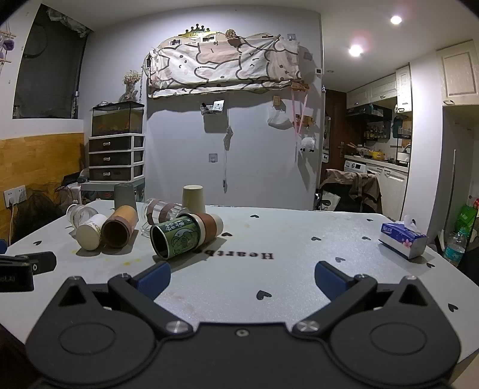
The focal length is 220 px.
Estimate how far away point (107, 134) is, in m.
1.155
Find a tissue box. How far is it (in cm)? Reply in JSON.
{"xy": [408, 243], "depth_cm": 43.6}
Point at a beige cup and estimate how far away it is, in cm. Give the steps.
Location: (193, 200)
Opposite edges: (182, 200), (203, 198)
Span in the image = sqrt((203 - 182)^2 + (200 - 198)^2) = 21 px
True span: about 6.0 cm
Distance from the camera = focal length * true span / span in the image = 220 * 6.0 / 21 = 62.9 cm
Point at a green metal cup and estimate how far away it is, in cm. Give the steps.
Location: (172, 238)
Opposite edges: (170, 220), (181, 253)
Span in the image = sqrt((181 - 170)^2 + (253 - 220)^2) = 35 px
True span: about 6.9 cm
Distance from the camera = focal length * true span / span in the image = 220 * 6.9 / 35 = 43.4 cm
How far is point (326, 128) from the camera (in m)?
3.274
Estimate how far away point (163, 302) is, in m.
0.313
